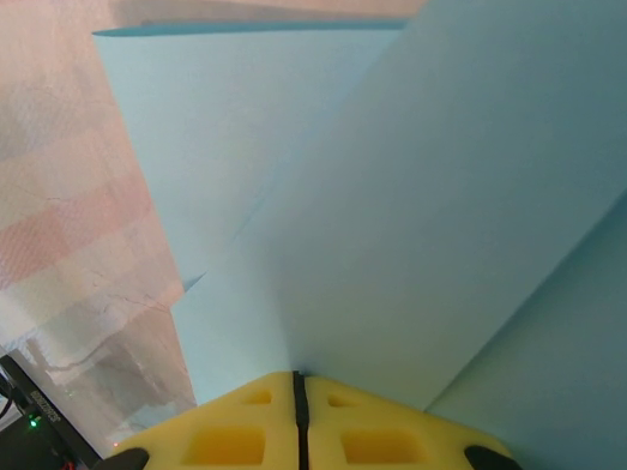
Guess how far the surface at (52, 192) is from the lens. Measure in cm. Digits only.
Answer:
13.7
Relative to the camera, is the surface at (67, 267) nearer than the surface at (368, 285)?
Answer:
no
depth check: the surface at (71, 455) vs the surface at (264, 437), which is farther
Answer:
surface at (71, 455)
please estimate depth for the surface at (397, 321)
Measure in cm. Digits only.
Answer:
6.7
